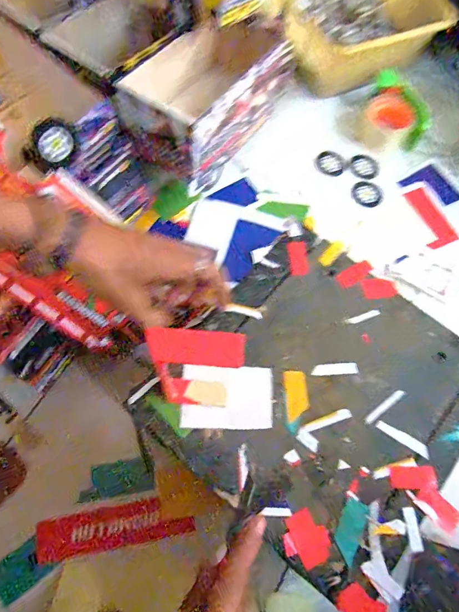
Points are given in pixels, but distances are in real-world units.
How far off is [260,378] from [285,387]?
2.6cm

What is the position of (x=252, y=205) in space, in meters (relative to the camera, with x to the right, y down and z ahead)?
(0.039, -0.167, 0.707)

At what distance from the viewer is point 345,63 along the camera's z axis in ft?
2.475

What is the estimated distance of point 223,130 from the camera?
0.610 metres

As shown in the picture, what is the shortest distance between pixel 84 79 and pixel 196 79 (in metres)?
0.176

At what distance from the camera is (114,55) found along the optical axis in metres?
0.710

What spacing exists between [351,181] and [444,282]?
0.774 feet

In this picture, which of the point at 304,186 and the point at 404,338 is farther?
the point at 304,186

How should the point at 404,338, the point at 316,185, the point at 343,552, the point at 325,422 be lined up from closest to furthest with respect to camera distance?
the point at 343,552, the point at 325,422, the point at 404,338, the point at 316,185

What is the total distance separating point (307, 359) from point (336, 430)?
0.073 meters

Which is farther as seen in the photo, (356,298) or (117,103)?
(117,103)

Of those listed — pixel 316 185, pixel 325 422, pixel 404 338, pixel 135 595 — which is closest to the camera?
pixel 325 422

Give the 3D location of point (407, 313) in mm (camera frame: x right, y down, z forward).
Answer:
(187, 9, 437)

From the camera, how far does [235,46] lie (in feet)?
2.175

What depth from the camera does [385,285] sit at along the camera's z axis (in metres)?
0.446

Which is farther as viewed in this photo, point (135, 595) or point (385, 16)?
point (385, 16)

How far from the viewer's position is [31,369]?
49.9cm

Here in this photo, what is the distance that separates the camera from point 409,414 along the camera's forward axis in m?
0.392

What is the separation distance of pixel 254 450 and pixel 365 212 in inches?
20.12

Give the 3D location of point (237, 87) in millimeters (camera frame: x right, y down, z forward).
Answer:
(11, -297, 581)

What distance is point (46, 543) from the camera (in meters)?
0.496

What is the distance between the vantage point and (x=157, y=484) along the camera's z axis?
53.9 centimetres

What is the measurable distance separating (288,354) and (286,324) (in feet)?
0.105
